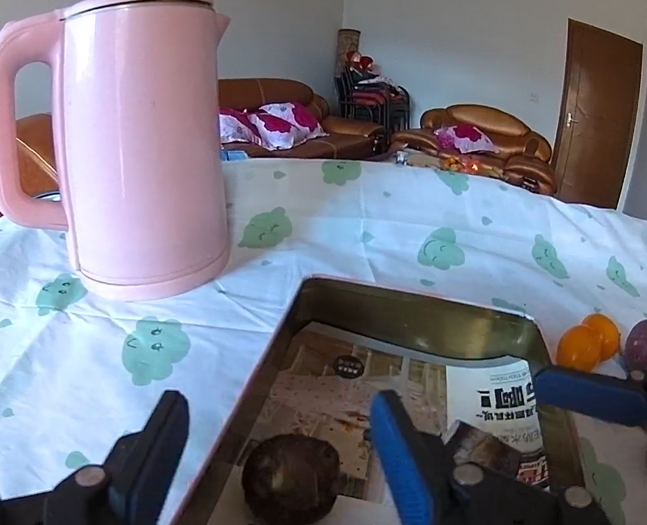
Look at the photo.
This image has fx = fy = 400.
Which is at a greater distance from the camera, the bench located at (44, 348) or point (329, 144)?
Point (329, 144)
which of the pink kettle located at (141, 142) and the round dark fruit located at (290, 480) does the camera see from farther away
The pink kettle
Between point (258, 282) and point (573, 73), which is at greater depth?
Point (573, 73)
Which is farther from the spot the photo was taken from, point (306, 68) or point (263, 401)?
Point (306, 68)
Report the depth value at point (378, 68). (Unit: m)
4.19 meters
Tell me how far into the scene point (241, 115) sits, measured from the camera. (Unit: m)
2.49 meters
